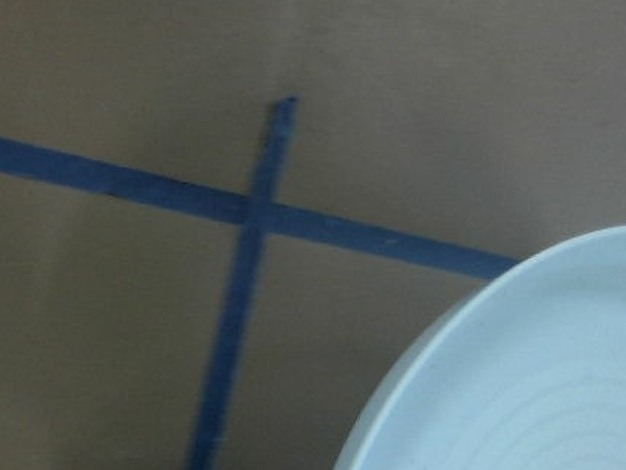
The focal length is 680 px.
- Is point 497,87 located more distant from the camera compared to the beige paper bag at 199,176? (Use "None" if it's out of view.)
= None
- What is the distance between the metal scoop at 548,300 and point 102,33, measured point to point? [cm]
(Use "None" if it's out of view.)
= None
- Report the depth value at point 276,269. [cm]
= 22.5
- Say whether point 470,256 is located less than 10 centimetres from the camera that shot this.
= No
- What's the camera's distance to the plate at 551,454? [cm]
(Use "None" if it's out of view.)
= 18.8
